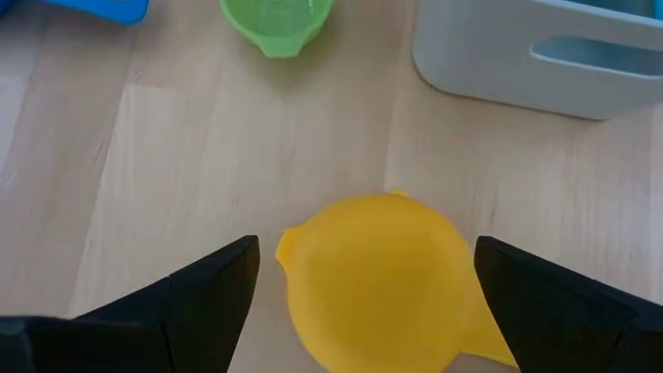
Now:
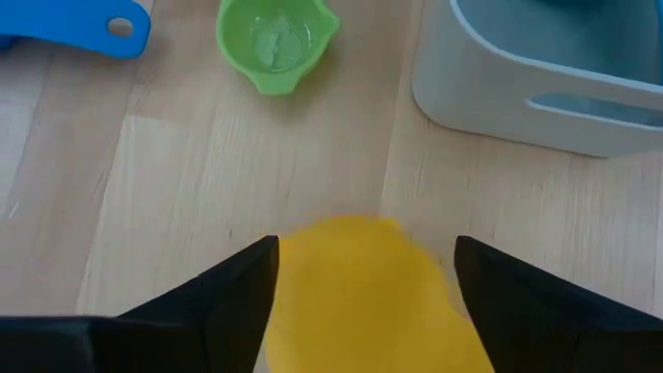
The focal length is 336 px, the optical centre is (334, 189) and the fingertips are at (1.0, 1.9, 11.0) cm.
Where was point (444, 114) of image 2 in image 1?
[445, 77]
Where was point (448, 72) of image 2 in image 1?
[452, 24]
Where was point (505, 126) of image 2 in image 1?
[505, 88]
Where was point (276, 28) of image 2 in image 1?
out of view
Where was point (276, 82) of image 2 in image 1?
[281, 45]
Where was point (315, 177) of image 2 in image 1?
[319, 149]
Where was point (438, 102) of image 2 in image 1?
[440, 61]
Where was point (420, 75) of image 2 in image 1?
[422, 35]
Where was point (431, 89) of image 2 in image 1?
[434, 47]
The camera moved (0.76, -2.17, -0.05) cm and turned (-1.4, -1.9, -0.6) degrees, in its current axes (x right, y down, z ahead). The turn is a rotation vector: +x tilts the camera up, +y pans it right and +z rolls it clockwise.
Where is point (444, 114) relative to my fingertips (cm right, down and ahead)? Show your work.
Match in image 1: (445, 77)
Lens distortion: small
Corrected for the turn = (445, 77) rotated by (1.4, 1.9, 0.6) degrees = (460, 68)
Shift in y = 68 − 114 = -46 px
Pixels from centre = 68 − 189 = -121 px
Depth = (focal length × move down − pixels from centre × move ahead) / shift = (336 × (-2.17) − (-121) × (-0.05)) / (-46) = (-729.12 − 6.05) / (-46) = -735.17 / (-46) = 16.0 cm
Right of the camera = (x − centre x) × depth / focal length = (444 − 334) × 16.0 / 336 = 5.2 cm
Down from the camera = (y − centre y) × depth / focal length = (114 − 189) × 16.0 / 336 = -3.6 cm
Offset = (right, down, depth) − fingertips = (5.2, -3.6, 16.0) − (1.0, 1.9, 11.0) = (4.2, -5.5, 5.0) cm
Between the fingers? no
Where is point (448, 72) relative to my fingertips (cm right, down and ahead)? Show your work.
Match in image 1: (452, 24)
Lens distortion: small
Corrected for the turn = (452, 24) rotated by (1.4, 1.9, 0.6) degrees = (468, 13)
Shift in y = 13 − 72 = -59 px
Pixels from centre = 13 − 189 = -176 px
Depth = (focal length × move down − pixels from centre × move ahead) / shift = (336 × (-2.17) − (-176) × (-0.05)) / (-59) = (-729.12 − 8.8) / (-59) = -737.92 / (-59) = 12.5 cm
Right of the camera = (x − centre x) × depth / focal length = (448 − 334) × 12.5 / 336 = 4.2 cm
Down from the camera = (y − centre y) × depth / focal length = (72 − 189) × 12.5 / 336 = -4.4 cm
Offset = (right, down, depth) − fingertips = (4.2, -4.4, 12.5) − (1.0, 1.9, 11.0) = (3.2, -6.3, 1.5) cm
Between the fingers? no
